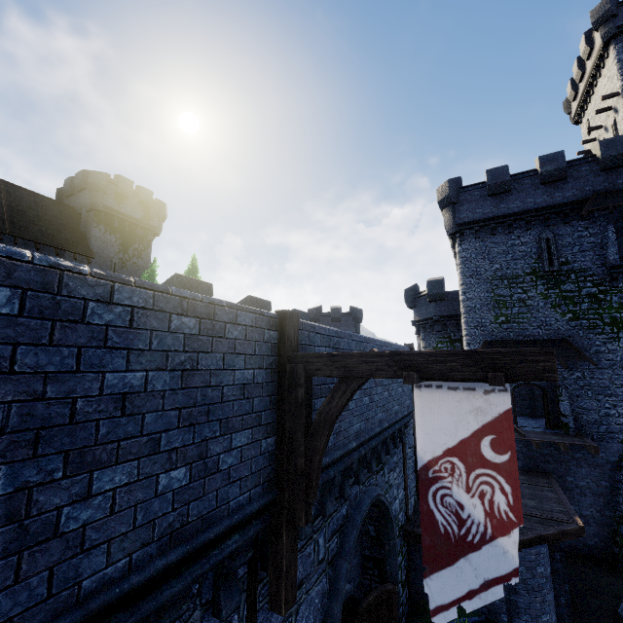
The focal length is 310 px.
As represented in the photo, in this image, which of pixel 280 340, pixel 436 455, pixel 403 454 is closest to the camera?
pixel 436 455

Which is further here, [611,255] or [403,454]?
[611,255]

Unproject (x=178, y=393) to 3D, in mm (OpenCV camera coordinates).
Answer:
(-1329, 823, 3115)

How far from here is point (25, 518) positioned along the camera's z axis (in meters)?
2.03

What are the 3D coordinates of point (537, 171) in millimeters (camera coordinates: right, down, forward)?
(15008, -9263, 20656)

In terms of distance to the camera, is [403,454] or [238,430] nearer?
[238,430]

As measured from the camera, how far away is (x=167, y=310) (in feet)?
10.1

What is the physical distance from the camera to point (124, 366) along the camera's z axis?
267cm

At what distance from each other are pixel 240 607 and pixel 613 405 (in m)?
22.3

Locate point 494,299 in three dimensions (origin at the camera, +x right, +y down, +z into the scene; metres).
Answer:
(12.43, -0.82, 21.11)

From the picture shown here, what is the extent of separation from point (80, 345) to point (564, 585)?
61.6 ft

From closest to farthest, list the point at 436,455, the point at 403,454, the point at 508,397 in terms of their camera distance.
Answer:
the point at 508,397
the point at 436,455
the point at 403,454

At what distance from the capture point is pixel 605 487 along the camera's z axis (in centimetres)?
1709

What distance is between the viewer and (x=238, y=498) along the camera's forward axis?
3.73m

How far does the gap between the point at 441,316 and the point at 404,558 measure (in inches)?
747

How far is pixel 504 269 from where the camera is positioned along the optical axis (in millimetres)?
21094

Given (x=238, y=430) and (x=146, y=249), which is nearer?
(x=238, y=430)

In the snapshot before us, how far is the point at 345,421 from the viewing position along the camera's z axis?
6777 millimetres

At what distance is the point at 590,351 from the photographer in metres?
18.3

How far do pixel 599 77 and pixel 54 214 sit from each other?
163 ft

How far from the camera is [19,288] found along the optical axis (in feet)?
6.89

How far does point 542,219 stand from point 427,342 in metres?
12.8

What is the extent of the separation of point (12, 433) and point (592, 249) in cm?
2596
